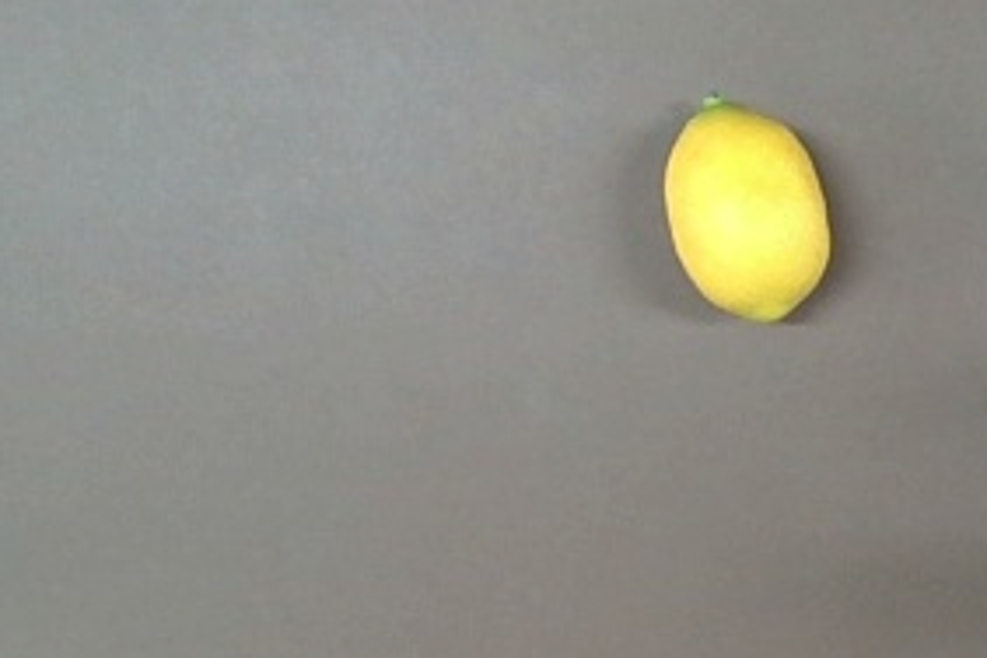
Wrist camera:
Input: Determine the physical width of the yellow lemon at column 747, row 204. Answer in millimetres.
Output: I'd put it at 60 millimetres.
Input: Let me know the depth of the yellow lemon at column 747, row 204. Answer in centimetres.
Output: Close to 52.4 centimetres.
